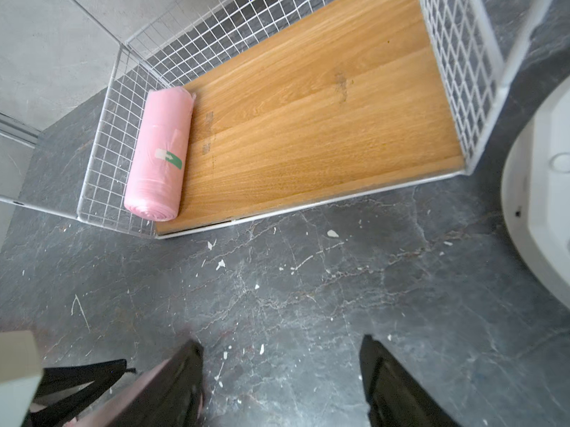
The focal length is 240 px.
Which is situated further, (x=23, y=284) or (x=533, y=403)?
(x=23, y=284)

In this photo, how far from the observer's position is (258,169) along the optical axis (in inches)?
8.72

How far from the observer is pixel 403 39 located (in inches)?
7.35

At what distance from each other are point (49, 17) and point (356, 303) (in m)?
0.587

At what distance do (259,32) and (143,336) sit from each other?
0.345m

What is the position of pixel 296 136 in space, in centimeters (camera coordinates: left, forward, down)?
(-1.0, 21.1, -6.4)

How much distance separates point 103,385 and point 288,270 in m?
0.176

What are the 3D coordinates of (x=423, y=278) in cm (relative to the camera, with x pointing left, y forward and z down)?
(-8.8, 15.1, 3.9)

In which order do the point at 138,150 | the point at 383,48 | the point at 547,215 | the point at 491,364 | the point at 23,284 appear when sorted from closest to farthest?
the point at 547,215 → the point at 491,364 → the point at 383,48 → the point at 138,150 → the point at 23,284

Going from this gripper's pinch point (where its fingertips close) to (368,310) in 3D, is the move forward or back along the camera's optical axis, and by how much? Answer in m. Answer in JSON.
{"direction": "forward", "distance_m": 0.065}

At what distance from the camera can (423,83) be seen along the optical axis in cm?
17.0

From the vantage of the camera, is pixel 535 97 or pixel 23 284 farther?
pixel 23 284

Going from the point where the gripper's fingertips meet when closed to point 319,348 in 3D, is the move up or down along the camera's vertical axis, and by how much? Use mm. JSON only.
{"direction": "down", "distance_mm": 38}

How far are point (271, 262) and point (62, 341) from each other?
1.065ft

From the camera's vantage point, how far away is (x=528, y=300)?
0.416ft

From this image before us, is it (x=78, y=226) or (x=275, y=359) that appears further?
(x=78, y=226)

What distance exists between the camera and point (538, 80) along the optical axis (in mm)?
150

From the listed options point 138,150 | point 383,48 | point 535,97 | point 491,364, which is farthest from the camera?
point 138,150

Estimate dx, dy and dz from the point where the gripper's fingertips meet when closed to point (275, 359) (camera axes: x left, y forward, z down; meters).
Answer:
(0.008, 0.085, 0.052)

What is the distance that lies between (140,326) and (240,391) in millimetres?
138

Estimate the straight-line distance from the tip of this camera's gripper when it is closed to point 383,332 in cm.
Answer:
8.8

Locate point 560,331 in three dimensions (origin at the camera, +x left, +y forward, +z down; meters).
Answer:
(-0.138, 0.119, 0.055)

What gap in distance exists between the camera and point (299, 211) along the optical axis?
204mm

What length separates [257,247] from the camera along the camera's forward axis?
0.214 m

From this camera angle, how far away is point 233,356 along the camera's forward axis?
0.646ft

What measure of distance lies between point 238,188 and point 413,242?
0.152 metres

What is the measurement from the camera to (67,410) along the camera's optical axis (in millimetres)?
170
